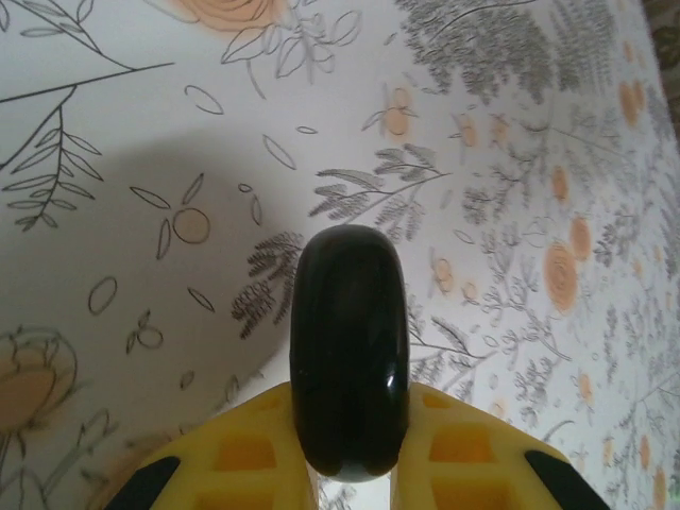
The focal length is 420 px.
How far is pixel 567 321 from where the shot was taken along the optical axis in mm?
232

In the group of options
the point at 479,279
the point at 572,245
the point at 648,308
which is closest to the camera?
the point at 479,279

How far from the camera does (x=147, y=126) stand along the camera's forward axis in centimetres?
9.9

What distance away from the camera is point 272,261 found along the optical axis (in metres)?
0.117

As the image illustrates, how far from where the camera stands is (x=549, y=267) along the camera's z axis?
0.738 ft

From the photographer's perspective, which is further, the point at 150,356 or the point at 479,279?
the point at 479,279

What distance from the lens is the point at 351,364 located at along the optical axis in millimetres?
63

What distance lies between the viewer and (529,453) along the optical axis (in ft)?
0.205

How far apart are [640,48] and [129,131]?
47.7 cm

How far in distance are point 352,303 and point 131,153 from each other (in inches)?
2.66

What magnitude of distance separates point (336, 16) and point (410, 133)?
0.049m

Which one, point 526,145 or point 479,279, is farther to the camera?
point 526,145

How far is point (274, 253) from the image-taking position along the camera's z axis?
0.118 meters

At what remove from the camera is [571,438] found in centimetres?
22.0

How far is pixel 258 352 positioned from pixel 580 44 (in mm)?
319

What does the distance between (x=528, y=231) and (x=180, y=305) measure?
0.178m

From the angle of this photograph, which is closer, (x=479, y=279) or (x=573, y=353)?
(x=479, y=279)

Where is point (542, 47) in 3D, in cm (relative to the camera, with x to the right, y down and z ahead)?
(12.2, -12.8, 25.1)

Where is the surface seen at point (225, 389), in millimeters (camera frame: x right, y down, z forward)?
(-30, 34, 104)

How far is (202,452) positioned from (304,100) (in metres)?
0.104

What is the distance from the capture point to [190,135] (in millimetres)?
106

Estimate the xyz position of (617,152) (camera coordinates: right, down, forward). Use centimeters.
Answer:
(21.4, -8.0, 31.9)

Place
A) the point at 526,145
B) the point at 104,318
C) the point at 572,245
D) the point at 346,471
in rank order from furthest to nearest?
1. the point at 572,245
2. the point at 526,145
3. the point at 104,318
4. the point at 346,471
